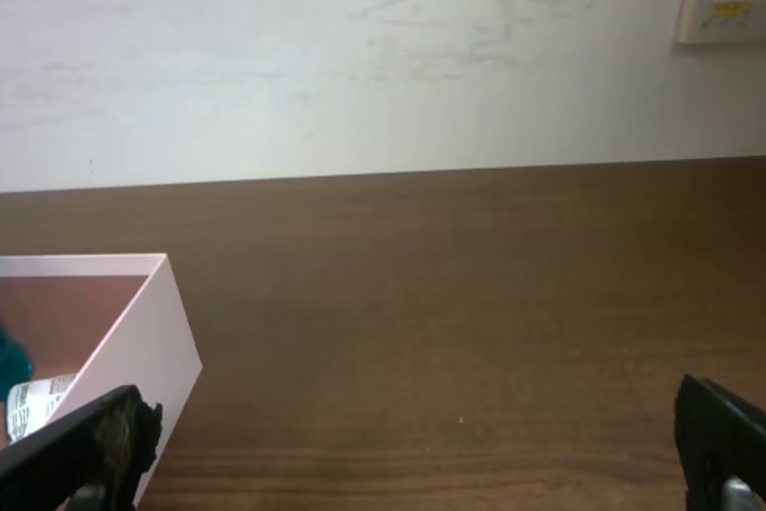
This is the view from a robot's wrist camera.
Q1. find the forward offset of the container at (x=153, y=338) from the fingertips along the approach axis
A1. approx. 156mm

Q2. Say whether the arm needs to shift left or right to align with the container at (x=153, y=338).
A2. left

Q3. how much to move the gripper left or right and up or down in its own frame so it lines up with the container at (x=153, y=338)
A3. left: 132mm and down: 101mm

